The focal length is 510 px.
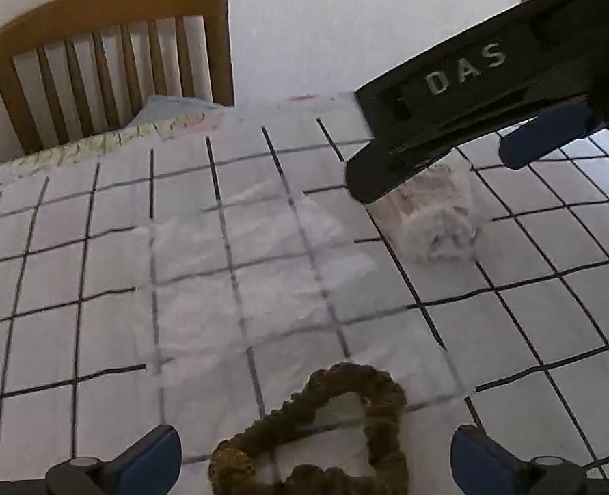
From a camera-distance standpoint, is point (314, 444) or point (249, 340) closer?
point (314, 444)

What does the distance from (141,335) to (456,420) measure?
13.5cm

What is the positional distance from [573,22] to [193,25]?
0.81 metres

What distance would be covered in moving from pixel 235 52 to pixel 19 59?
426 millimetres

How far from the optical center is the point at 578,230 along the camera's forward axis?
25.2cm

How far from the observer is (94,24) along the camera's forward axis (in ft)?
2.55

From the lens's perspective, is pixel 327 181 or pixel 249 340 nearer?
pixel 249 340

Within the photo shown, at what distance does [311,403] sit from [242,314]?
6.0 centimetres

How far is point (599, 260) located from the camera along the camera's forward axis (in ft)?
0.77

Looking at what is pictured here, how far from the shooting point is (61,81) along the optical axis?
85.5 cm

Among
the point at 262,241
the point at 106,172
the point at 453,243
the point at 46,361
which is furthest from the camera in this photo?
the point at 106,172

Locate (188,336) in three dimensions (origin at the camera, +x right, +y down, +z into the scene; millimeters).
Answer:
(-49, 37, 210)

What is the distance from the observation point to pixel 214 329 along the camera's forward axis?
0.696 feet

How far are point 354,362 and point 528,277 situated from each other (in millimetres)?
97

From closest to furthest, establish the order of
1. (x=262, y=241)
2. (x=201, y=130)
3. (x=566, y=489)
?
(x=566, y=489)
(x=262, y=241)
(x=201, y=130)

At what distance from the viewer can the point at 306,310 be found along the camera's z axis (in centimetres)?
21.9

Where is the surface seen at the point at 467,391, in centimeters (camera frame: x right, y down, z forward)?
(6.3, 5.4, 18.3)

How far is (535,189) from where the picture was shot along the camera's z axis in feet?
0.92

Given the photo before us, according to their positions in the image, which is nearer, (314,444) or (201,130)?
(314,444)

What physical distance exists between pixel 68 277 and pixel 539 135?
24.3 cm

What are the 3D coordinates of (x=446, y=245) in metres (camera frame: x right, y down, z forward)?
(0.066, -0.002, 0.233)

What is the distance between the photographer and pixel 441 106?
4.98 inches

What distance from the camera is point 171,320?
21.8cm
